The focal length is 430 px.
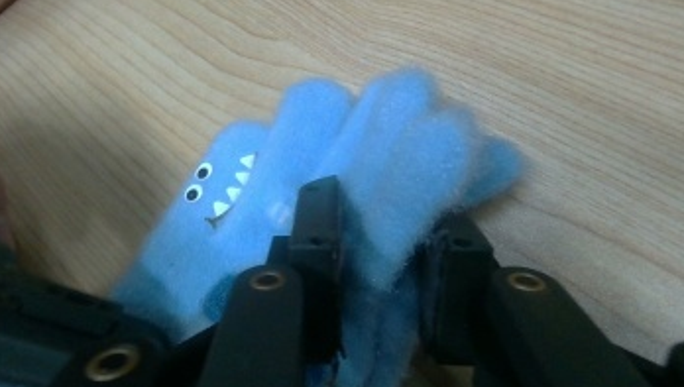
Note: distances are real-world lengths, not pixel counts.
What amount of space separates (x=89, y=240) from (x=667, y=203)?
165 mm

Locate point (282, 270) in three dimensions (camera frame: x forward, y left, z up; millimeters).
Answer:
(70, 10, -13)

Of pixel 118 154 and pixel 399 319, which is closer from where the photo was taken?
pixel 399 319

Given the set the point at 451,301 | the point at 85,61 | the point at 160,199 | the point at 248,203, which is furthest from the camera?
the point at 85,61

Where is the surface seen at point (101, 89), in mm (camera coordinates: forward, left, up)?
(168, 97, 42)

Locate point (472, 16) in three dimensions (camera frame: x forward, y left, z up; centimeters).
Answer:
(13.8, -4.2, 5.7)

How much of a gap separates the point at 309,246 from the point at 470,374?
0.05 metres

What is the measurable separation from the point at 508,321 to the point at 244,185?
6.3cm

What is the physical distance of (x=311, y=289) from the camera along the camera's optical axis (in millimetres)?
71

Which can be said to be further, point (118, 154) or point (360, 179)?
point (118, 154)

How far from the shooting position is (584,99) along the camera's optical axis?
0.386 feet

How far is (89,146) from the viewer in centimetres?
15.7

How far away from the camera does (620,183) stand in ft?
0.35

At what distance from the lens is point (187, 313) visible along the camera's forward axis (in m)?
0.09

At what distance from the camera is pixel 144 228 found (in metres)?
0.14

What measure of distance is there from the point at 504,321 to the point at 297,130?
0.196 ft

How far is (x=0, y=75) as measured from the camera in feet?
0.62

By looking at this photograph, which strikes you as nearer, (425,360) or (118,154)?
(425,360)

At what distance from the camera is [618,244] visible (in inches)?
3.96

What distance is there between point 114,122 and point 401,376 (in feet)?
0.45

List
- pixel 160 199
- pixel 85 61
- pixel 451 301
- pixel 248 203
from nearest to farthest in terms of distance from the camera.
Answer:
pixel 451 301
pixel 248 203
pixel 160 199
pixel 85 61

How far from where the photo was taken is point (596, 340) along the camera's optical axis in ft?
0.19

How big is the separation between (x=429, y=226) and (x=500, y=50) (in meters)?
0.08
